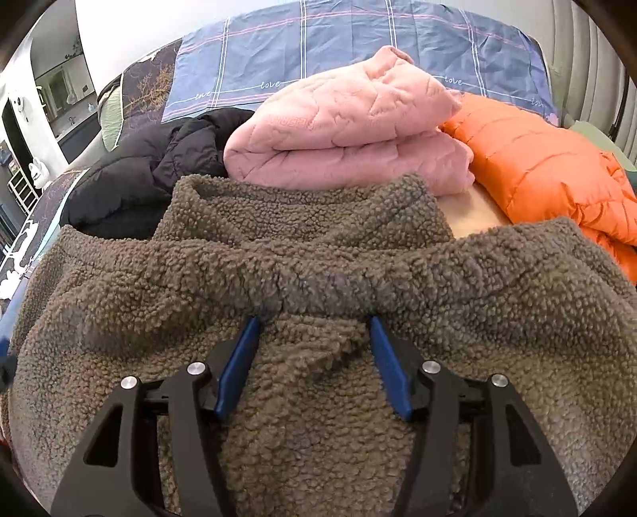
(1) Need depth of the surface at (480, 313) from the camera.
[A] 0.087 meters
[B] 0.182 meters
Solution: A
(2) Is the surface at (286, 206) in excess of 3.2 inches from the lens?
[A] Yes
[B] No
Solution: A
